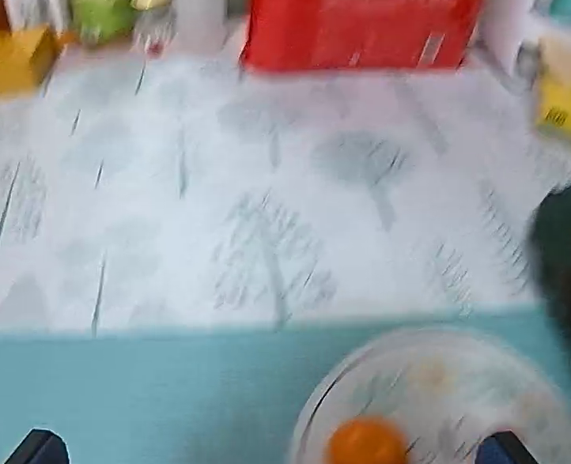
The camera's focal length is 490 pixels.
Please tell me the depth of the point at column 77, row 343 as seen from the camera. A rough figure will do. about 290 mm
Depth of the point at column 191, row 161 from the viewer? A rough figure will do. about 419 mm
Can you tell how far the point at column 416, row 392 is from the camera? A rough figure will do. about 283 mm
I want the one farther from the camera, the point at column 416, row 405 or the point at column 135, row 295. the point at column 135, row 295
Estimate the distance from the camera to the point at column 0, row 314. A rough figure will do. about 300 mm
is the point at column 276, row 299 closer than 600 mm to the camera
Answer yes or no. yes
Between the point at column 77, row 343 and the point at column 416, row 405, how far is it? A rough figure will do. about 219 mm
